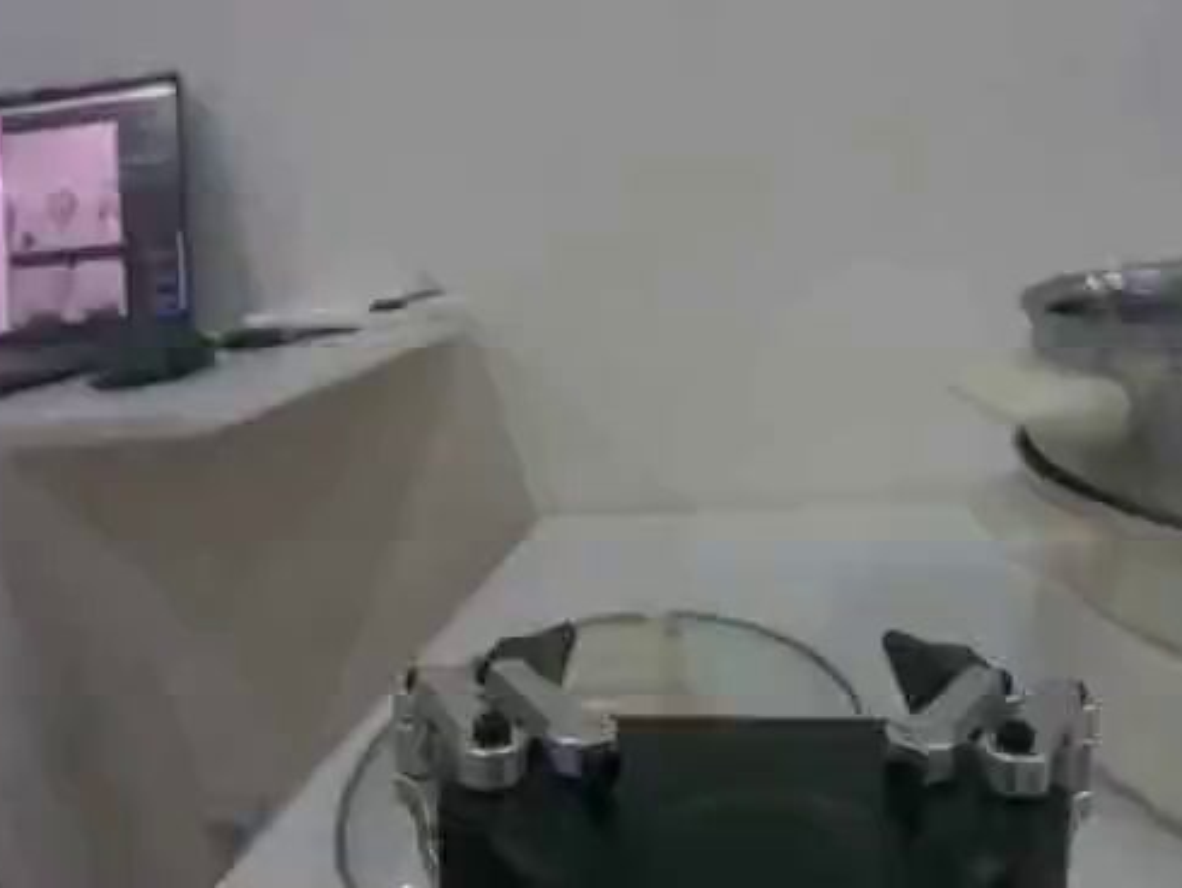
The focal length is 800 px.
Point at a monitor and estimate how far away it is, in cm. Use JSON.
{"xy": [56, 240], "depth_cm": 80.2}
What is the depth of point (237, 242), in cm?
81.8
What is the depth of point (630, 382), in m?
0.780
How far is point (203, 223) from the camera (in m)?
0.818
